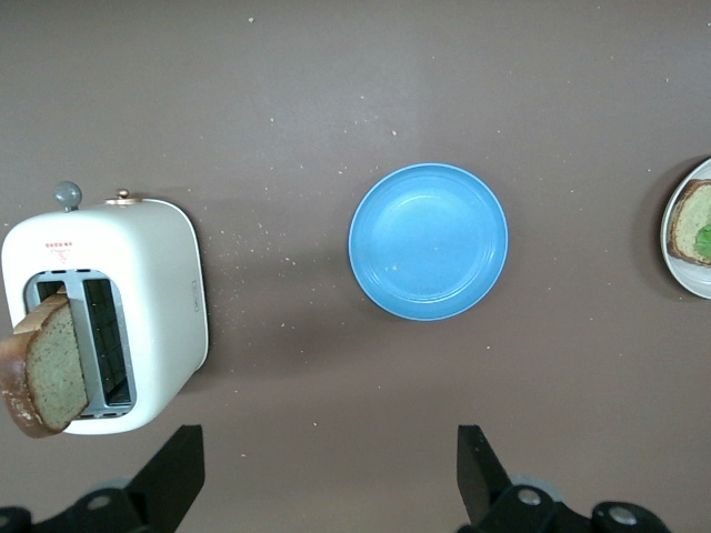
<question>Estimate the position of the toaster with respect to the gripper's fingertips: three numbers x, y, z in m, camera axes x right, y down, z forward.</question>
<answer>(-0.204, -0.077, 0.223)</answer>
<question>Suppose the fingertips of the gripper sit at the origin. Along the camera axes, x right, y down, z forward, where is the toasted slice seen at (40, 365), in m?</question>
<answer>(-0.251, 0.016, 0.186)</answer>
